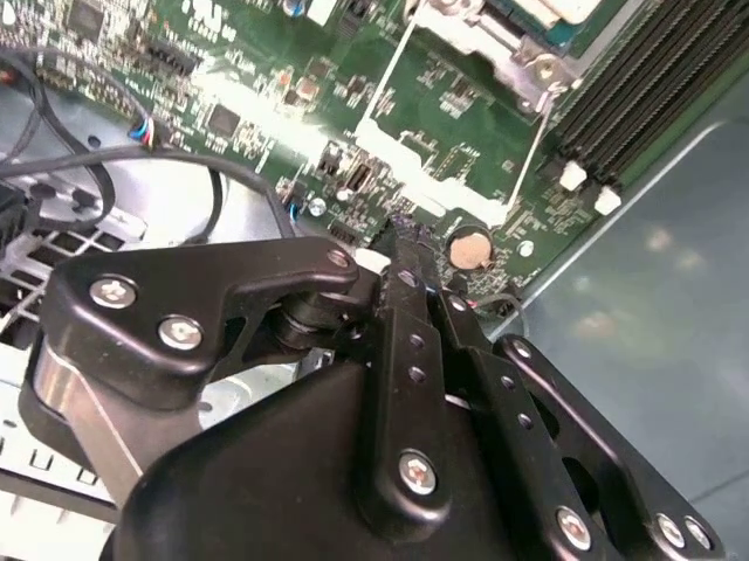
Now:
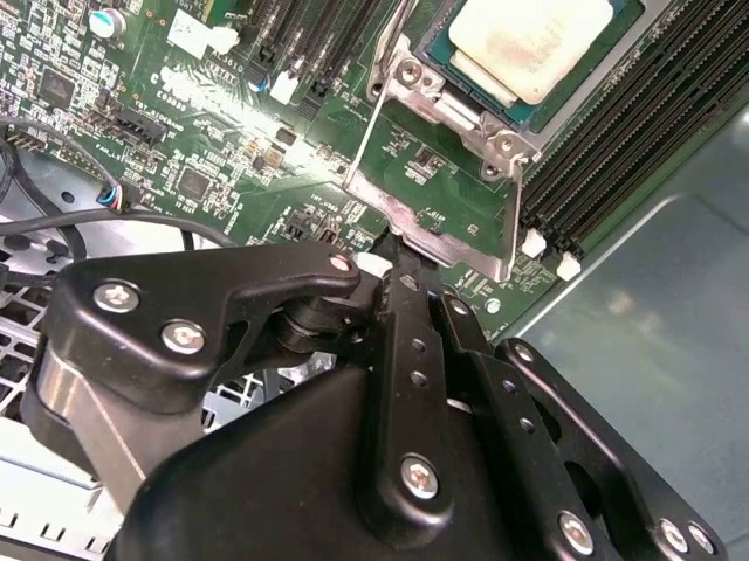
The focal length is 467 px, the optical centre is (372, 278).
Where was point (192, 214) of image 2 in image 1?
[222, 154]
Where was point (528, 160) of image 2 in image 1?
[567, 88]
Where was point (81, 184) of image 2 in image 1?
[108, 126]
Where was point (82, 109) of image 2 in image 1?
[111, 41]
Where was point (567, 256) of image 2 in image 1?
[605, 189]
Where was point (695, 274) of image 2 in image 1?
[746, 194]
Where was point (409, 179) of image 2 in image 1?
[443, 112]
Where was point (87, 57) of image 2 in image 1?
out of view
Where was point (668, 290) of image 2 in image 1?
[716, 214]
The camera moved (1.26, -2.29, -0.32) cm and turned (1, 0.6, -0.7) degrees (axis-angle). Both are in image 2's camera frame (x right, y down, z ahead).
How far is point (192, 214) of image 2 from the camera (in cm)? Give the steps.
Same point in image 1: (222, 154)
Lens distortion: small
With the camera's turn undone = (222, 154) rotated by (-1, -0.6, 0.7) degrees = (219, 160)
Disparity in y = 160 − 214 = -54 px
Pixels from centre = 160 − 278 = -118 px
Depth = (focal length × move down − pixels from centre × move ahead) ÷ disparity = (467 × (-2.29) − (-118) × (-0.32)) ÷ (-54) = (-1069.43 − 37.76) ÷ (-54) = -1107.19 ÷ (-54) = 20.5 cm
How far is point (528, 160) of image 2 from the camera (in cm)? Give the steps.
Same point in image 1: (567, 88)
Lens distortion: small
With the camera's turn undone = (567, 88) rotated by (-1, -0.6, 0.7) degrees = (562, 101)
Disparity in y = 101 − 160 = -59 px
Pixels from centre = 101 − 278 = -177 px
Depth = (focal length × move down − pixels from centre × move ahead) ÷ disparity = (467 × (-2.29) − (-177) × (-0.32)) ÷ (-59) = (-1069.43 − 56.64) ÷ (-59) = -1126.07 ÷ (-59) = 19.1 cm
